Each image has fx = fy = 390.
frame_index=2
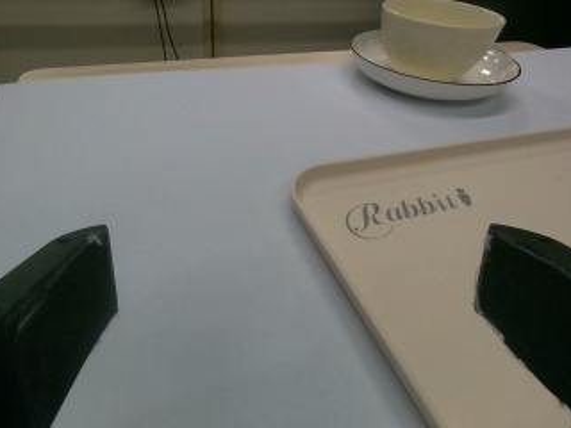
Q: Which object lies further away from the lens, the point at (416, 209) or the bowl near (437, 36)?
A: The bowl near (437, 36)
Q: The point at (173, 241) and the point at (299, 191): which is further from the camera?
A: The point at (299, 191)
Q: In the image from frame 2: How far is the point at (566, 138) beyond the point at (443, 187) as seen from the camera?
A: 7.3 cm
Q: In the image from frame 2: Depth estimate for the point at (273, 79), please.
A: 42.9 cm
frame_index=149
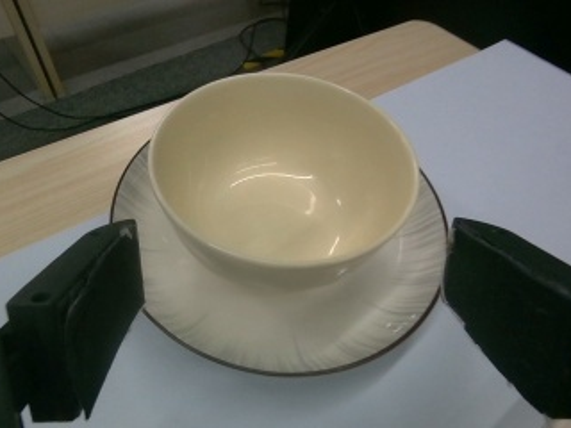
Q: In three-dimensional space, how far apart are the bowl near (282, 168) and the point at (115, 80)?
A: 128.2 cm
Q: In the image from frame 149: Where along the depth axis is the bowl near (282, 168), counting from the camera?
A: 24.8 cm
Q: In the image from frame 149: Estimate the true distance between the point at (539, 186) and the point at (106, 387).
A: 30.3 cm
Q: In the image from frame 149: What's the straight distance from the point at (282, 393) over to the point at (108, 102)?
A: 129.7 cm
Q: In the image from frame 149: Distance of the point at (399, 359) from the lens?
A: 20.0 cm
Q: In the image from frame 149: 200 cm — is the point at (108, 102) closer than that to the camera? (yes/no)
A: Yes
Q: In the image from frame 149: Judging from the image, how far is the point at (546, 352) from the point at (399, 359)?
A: 13.7 cm
